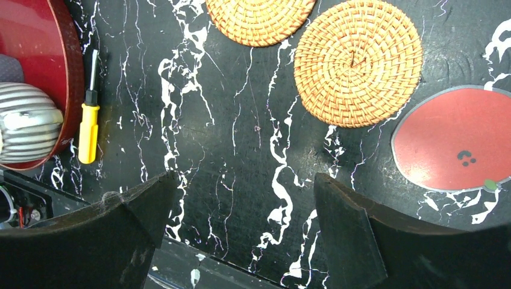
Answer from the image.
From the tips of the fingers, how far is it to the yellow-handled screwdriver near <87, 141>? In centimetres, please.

My estimate: 27.9 cm.

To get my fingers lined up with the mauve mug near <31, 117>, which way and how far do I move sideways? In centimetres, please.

It's 23.7 cm left.

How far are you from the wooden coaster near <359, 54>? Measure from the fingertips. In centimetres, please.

approx 14.0 cm

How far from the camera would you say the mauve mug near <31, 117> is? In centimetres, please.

Close to 28.3 cm.

